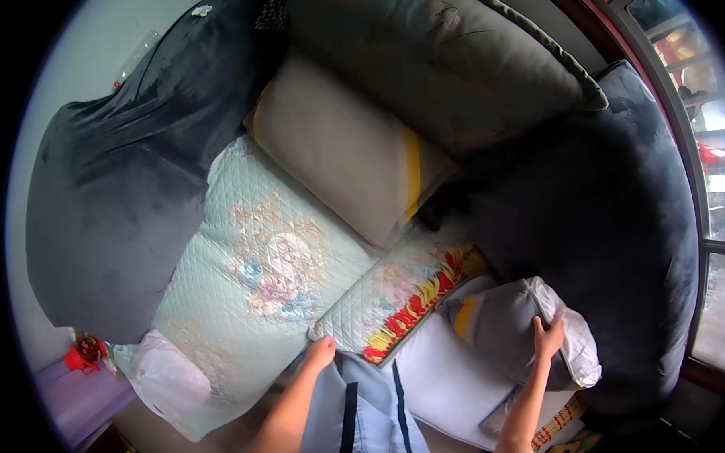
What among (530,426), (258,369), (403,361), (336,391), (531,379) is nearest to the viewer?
(530,426)

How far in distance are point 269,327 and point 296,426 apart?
49.4 cm

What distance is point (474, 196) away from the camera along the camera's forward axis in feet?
2.003

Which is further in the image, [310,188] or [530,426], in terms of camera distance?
[310,188]

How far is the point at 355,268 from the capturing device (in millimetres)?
736

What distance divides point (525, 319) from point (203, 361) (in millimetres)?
1105

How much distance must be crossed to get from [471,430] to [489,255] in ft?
2.580

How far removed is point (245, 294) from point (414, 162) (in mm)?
670

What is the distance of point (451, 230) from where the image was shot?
71.9 centimetres

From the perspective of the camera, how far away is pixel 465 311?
619 millimetres

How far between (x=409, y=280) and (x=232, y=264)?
0.576 m

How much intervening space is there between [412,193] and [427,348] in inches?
18.41

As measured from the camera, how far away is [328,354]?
529 millimetres

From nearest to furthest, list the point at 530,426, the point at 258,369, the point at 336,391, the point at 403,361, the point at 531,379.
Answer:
the point at 530,426, the point at 531,379, the point at 336,391, the point at 403,361, the point at 258,369

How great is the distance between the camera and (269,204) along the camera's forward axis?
732 mm

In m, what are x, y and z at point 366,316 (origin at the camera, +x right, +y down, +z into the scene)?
(0.010, 0.274, 0.724)

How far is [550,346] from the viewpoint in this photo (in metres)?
0.380

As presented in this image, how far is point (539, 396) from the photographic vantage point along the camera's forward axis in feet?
1.025

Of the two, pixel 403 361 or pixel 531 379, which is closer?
pixel 531 379

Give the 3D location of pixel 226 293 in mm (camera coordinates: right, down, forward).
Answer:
(-476, 223, 741)

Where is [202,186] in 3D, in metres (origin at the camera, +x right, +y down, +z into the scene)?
(-0.529, -0.134, 0.688)

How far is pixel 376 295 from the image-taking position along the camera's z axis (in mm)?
734

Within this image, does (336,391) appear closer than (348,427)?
No
